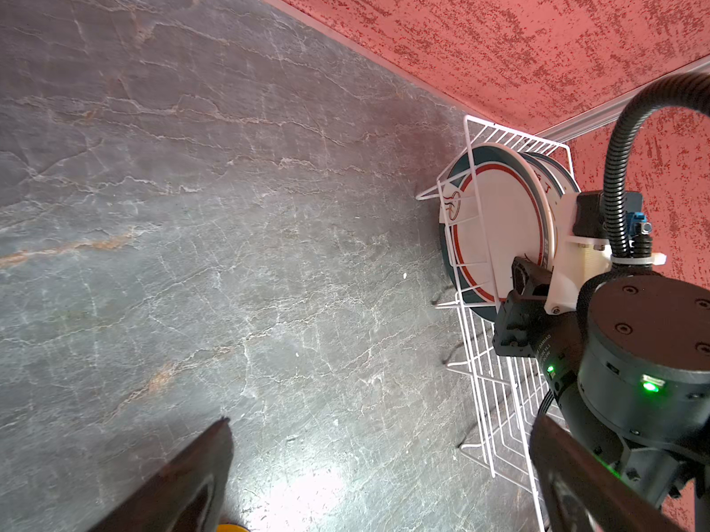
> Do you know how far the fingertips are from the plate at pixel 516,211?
Roughly 11.6 in
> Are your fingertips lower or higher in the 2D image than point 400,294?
Lower
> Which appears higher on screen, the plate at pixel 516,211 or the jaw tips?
The plate at pixel 516,211
